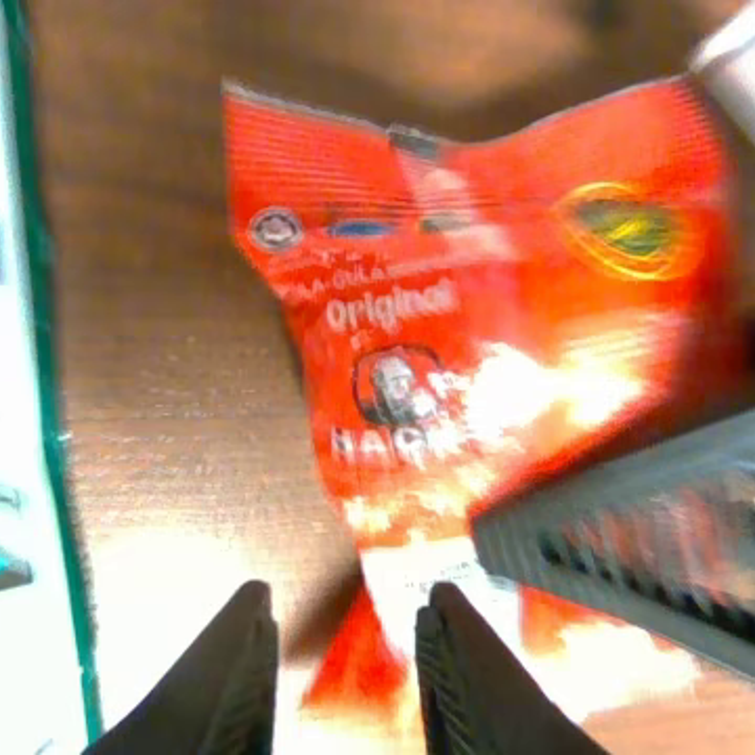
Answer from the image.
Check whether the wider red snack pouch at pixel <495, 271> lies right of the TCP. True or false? true
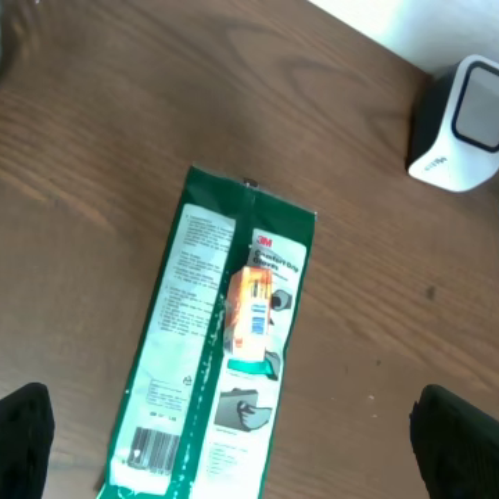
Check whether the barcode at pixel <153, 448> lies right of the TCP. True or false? false
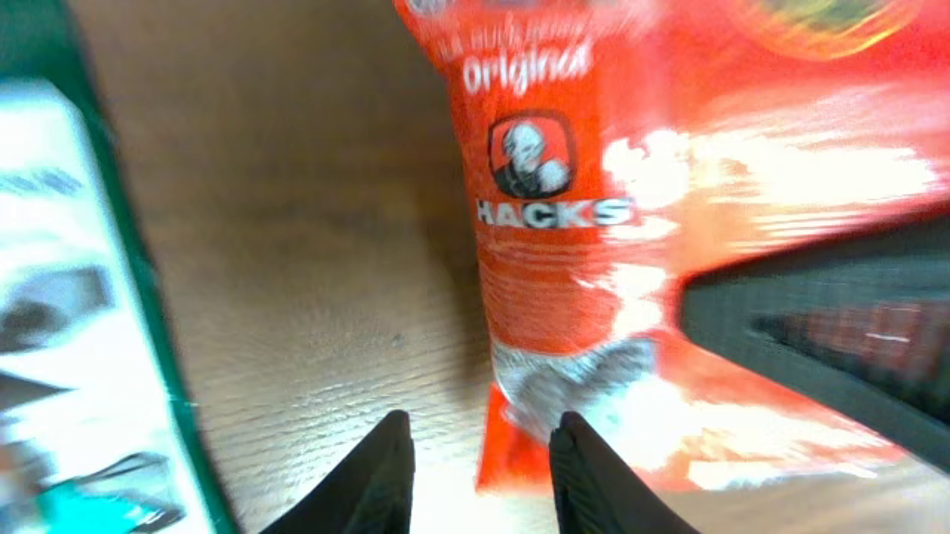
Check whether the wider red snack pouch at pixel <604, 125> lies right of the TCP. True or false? true
